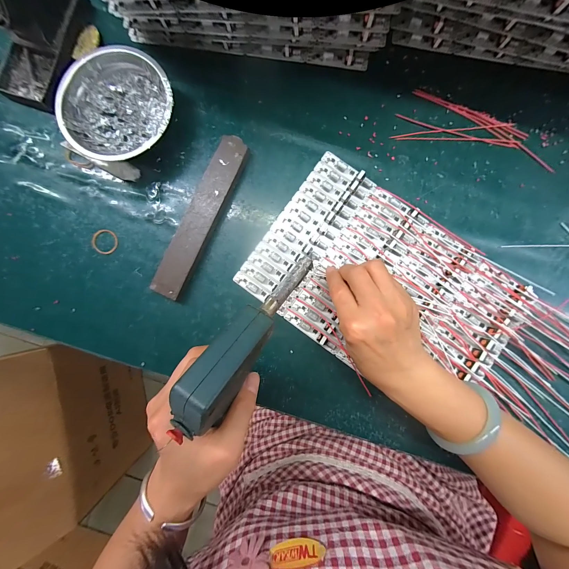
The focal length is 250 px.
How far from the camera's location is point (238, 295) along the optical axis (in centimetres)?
29.7

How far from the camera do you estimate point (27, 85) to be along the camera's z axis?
0.306m

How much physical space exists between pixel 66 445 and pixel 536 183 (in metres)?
1.125

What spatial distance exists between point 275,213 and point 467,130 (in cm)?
24.6

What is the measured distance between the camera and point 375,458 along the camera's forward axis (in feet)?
1.052

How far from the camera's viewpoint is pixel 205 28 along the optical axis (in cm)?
27.9

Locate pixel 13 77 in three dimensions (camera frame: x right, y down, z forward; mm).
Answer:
(-338, -258, 307)

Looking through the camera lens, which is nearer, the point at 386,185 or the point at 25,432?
the point at 386,185

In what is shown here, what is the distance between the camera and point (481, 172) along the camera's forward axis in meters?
0.292

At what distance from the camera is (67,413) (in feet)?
2.218

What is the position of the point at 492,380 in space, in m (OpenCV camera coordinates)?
(0.238, 0.110, 0.281)

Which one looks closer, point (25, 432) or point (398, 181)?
point (398, 181)

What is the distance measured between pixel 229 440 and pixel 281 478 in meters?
0.189

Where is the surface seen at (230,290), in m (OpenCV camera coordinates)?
(-0.065, 0.008, 0.299)

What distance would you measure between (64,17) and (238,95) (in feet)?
0.728

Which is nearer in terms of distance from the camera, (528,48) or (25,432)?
(528,48)

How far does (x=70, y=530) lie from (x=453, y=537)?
3.128ft

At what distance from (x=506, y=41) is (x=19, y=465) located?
1.184 metres

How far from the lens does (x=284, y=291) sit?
8.40 inches

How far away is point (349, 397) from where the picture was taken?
0.941 ft

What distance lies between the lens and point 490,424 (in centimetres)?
21.3
